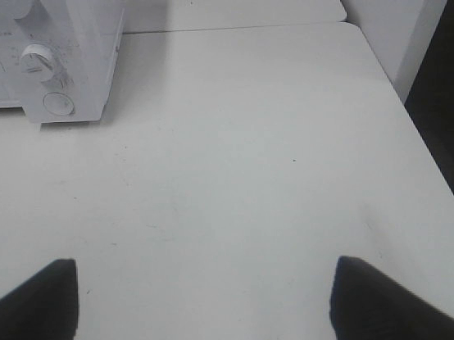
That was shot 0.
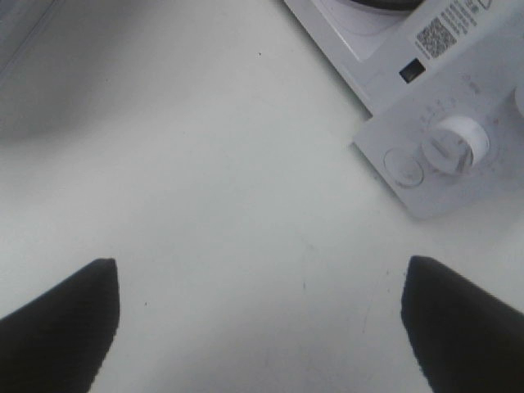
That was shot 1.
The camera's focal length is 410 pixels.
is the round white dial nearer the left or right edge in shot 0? Left
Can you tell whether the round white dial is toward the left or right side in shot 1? Right
